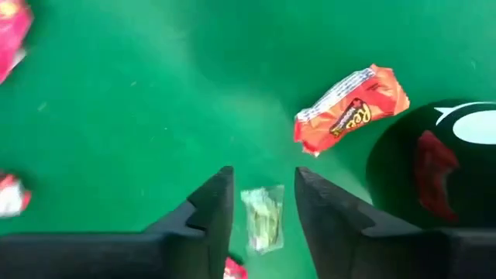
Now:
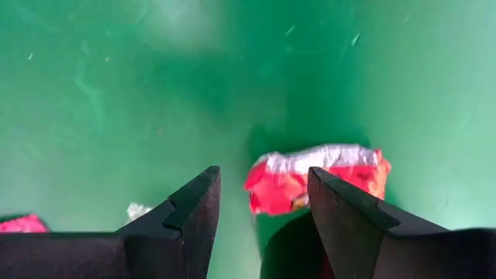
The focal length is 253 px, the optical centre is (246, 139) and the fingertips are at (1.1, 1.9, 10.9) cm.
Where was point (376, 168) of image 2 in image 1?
[376, 76]
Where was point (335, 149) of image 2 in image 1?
[342, 82]
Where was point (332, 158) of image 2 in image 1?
[342, 89]
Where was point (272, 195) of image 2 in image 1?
[315, 135]
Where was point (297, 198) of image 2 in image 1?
[335, 127]
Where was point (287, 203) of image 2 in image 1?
[329, 135]
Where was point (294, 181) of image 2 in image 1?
[324, 119]
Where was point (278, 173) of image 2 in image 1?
[310, 119]
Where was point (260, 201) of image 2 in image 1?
[310, 143]
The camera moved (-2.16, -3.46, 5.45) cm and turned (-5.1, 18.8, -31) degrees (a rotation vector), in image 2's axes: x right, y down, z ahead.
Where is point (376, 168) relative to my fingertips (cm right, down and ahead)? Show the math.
Same point in image 1: (376, 76)
Lens distortion: small
Corrected for the turn = (376, 76) rotated by (5.1, -18.8, 31) degrees = (305, 110)
Parallax in x = 305 - 376 = -71 px
Pixels from centre = 305 - 246 = 59 px
Depth = (focal length * move right - pixels from centre * move ahead) / parallax = (253 * (-2.16) - 59 * 5.45) / (-71) = (-546.48 - 321.55) / (-71) = -868.03 / (-71) = 12.2 cm
Right of the camera = (x - centre x) * depth / focal length = (376 - 246) * 12.2 / 253 = 6.3 cm
Down from the camera = (y - centre y) * depth / focal length = (168 - 139) * 12.2 / 253 = 1.4 cm
From the fingertips = (right, down, depth) - fingertips = (6.3, 1.4, 12.2) - (1.1, 1.9, 10.9) = (5.2, -0.5, 1.3) cm
Is that point where the fingertips would close? no
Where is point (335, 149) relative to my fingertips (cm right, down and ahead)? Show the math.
Same point in image 1: (342, 82)
Lens distortion: small
Corrected for the turn = (342, 82) rotated by (5.1, -18.8, 31) degrees = (279, 98)
Parallax in x = 279 - 335 = -56 px
Pixels from centre = 279 - 246 = 33 px
Depth = (focal length * move right - pixels from centre * move ahead) / parallax = (253 * (-2.16) - 33 * 5.45) / (-56) = (-546.48 - 179.85) / (-56) = -726.33 / (-56) = 13.0 cm
Right of the camera = (x - centre x) * depth / focal length = (335 - 246) * 13.0 / 253 = 4.6 cm
Down from the camera = (y - centre y) * depth / focal length = (149 - 139) * 13.0 / 253 = 0.5 cm
From the fingertips = (right, down, depth) - fingertips = (4.6, 0.5, 13.0) - (1.1, 1.9, 10.9) = (3.5, -1.4, 2.1) cm
Is that point where the fingertips would close? no
